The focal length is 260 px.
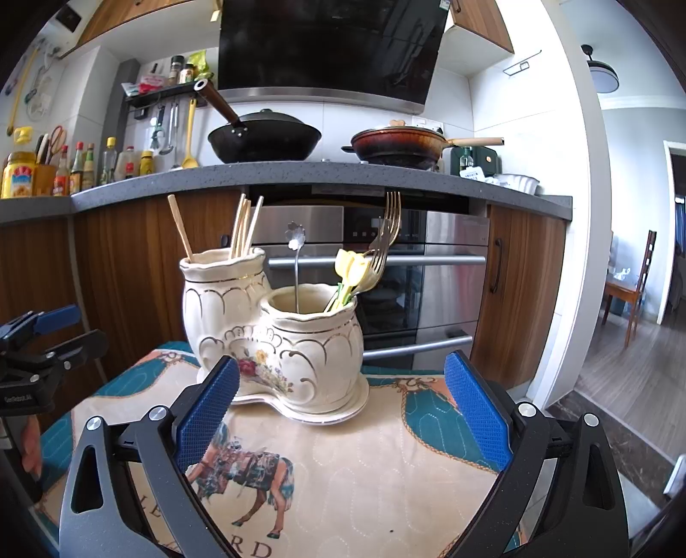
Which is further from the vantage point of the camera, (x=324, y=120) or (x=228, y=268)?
(x=324, y=120)

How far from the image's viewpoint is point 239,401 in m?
0.220

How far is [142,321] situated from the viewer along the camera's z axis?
471 millimetres

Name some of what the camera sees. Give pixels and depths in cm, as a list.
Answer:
- grey speckled countertop [300,180]: 45.6 cm
- black wok [263,137]: 60.8 cm
- brown pan [401,146]: 69.3 cm
- shorter jar [315,326]: 18.8 cm

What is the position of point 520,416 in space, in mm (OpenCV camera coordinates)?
(56, 42, 62)

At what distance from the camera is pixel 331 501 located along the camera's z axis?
5.53 inches

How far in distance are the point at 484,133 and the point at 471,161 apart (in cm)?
36.0

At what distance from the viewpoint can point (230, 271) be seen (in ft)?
0.649

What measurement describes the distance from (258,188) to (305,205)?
4.77 inches

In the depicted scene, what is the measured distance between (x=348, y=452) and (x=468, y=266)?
1.839 feet

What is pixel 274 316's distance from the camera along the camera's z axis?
0.624 ft

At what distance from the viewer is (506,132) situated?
886 mm

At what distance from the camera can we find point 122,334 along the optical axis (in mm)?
464

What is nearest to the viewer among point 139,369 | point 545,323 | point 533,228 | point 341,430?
point 341,430

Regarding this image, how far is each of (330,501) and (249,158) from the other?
0.773m

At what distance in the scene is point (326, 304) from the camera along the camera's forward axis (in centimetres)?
24.7

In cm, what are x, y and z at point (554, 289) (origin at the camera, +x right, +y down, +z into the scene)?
(77.5, 2.0, 74.2)

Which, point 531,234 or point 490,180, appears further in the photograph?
point 490,180
